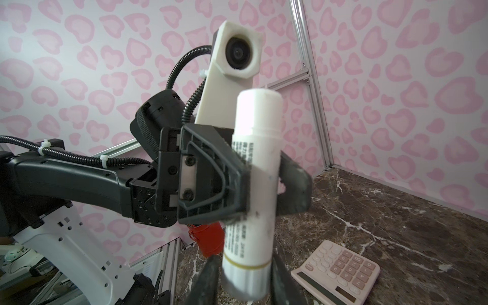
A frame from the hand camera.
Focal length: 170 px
Prompt: If a printed copy of the photo were rotated by 180 degrees once, where would the pink calculator be, left or right?
Response: left

Prompt: Want the pink calculator closer to the image centre? Push it from which side, right or left?
Response: right

